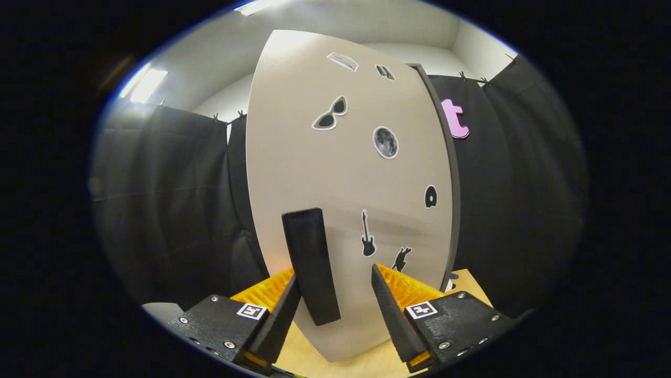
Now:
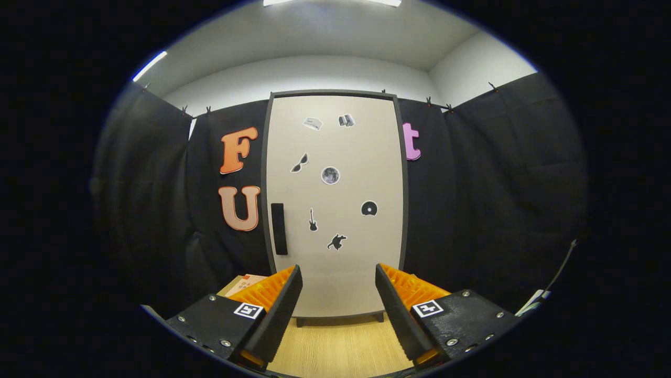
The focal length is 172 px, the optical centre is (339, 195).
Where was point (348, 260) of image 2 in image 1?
hidden
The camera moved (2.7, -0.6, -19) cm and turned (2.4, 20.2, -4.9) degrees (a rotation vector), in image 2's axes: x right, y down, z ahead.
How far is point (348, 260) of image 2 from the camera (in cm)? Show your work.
In image 1: hidden, so can't triangulate
Estimated depth ≈ 40.5 cm
